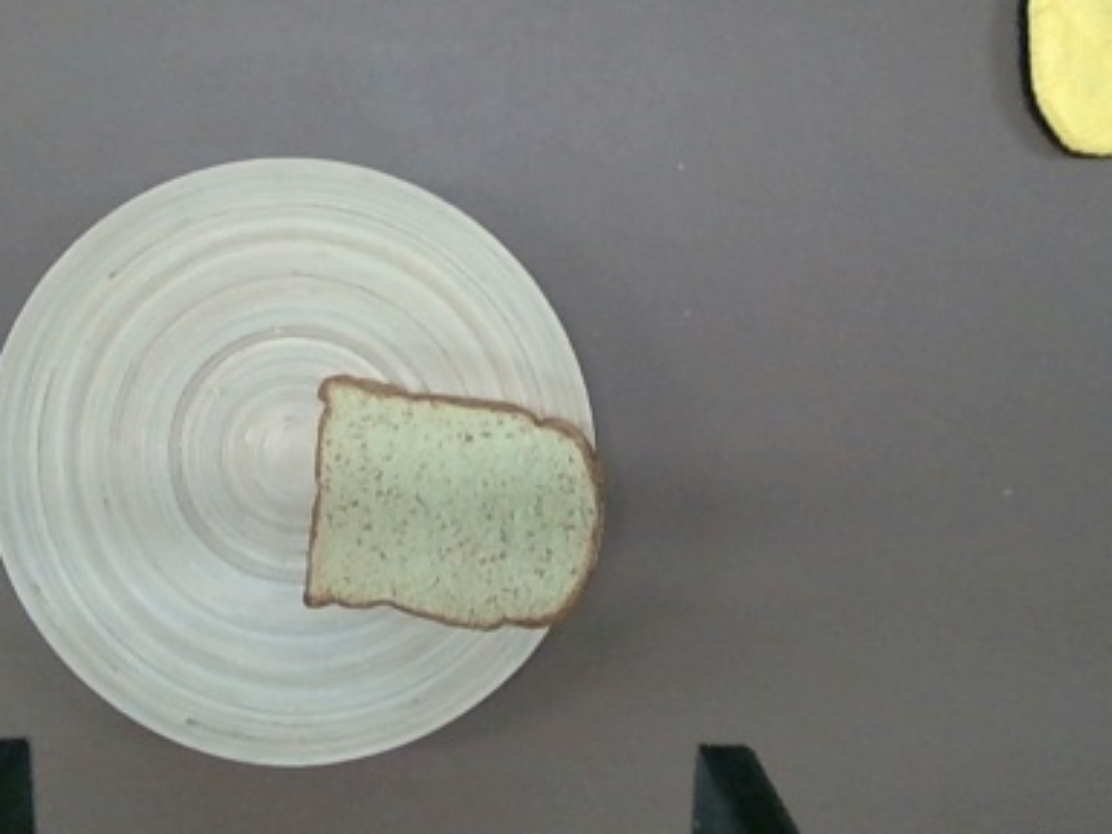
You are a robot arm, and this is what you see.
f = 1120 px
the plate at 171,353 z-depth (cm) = 56.2
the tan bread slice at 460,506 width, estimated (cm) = 13.8
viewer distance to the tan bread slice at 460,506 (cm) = 54.1
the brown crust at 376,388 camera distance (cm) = 55.2
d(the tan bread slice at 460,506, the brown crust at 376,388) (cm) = 7.1
